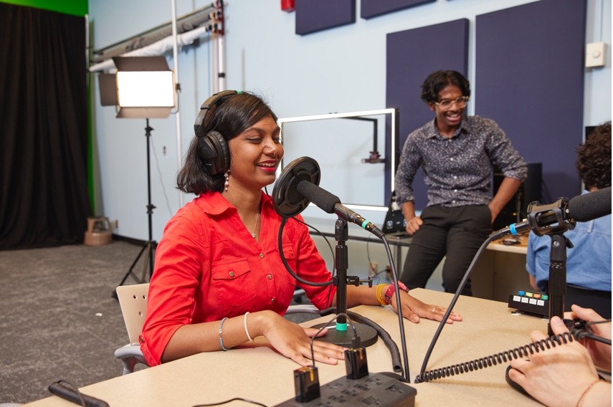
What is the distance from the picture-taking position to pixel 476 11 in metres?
3.14

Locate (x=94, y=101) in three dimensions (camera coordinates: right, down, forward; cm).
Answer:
(-283, -136, 698)

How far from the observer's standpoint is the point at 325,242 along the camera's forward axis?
3992 mm

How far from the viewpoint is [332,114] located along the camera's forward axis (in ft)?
10.8

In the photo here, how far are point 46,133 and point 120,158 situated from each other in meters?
0.91

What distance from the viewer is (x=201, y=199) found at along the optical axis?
4.66 feet

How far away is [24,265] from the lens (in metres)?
5.22

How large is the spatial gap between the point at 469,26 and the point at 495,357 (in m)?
2.72

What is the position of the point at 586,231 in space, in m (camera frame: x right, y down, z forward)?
(0.92, 0.09, 1.72)

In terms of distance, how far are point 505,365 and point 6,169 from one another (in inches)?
253

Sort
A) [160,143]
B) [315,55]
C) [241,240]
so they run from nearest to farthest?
[241,240]
[315,55]
[160,143]

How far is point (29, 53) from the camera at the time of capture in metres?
6.23

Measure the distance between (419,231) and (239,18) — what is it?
9.63ft

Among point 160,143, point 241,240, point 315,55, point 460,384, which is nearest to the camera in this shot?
point 460,384

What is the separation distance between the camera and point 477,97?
313 centimetres

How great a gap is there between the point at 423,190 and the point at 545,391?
2640 mm

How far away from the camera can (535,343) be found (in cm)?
87

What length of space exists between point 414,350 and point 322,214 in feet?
9.77

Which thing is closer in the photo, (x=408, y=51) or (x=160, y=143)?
(x=408, y=51)

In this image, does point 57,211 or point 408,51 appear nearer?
point 408,51

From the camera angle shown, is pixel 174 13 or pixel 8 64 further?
pixel 8 64

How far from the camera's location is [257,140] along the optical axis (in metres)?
1.44

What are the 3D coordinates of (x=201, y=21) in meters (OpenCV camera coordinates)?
(-1.00, -1.74, 4.98)
